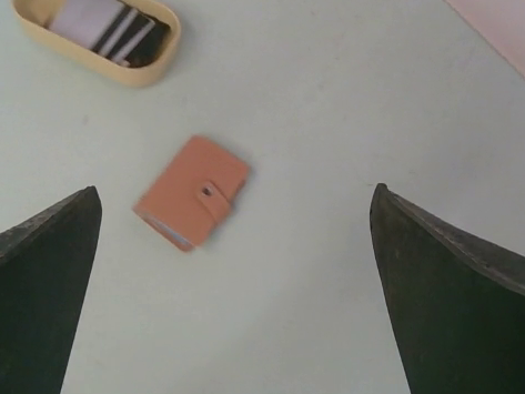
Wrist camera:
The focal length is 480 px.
Input: How far is the card holder located at (184, 205) beyond where the jaws currently end, along the gripper axis? A rough figure will do.
Output: 175 millimeters
Input: Left/right offset of the card holder located at (184, 205) with respect to the end effector? A rough figure will do.
Output: 53 millimeters left
